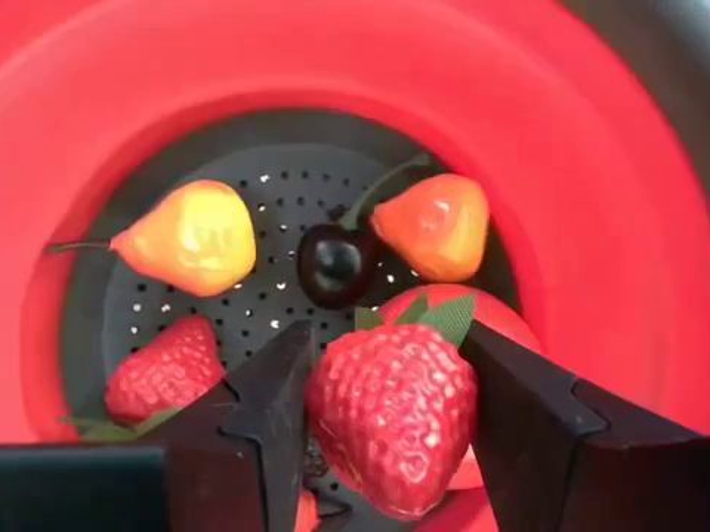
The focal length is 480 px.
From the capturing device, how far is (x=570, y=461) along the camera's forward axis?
0.201ft

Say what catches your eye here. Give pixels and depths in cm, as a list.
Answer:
- dark cherry (332,262): 13.5 cm
- red bowl (617,222): 11.4 cm
- bumpy strawberry (386,398): 8.0 cm
- orange pear (435,223): 13.0 cm
- yellow pear (193,235): 12.2 cm

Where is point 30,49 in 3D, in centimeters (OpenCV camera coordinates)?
(-6.5, -4.3, 9.4)

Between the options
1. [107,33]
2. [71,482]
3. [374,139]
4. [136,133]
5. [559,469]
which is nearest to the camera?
[71,482]

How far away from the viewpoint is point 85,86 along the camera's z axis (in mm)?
105

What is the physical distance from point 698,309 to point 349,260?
83 millimetres

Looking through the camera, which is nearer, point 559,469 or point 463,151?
point 559,469

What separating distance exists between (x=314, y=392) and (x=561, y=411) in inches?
1.66

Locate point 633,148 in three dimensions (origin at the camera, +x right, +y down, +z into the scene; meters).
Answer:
(0.061, -0.026, 0.105)

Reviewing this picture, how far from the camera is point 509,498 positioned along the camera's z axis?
0.079 m

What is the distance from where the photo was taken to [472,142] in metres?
0.128

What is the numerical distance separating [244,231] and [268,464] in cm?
7.7

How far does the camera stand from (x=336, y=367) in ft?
0.285

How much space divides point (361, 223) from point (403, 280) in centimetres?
2.0

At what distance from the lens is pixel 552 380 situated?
2.93 inches

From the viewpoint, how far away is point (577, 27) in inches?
3.83

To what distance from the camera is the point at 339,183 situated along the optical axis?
0.493 feet

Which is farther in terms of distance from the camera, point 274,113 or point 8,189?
point 274,113
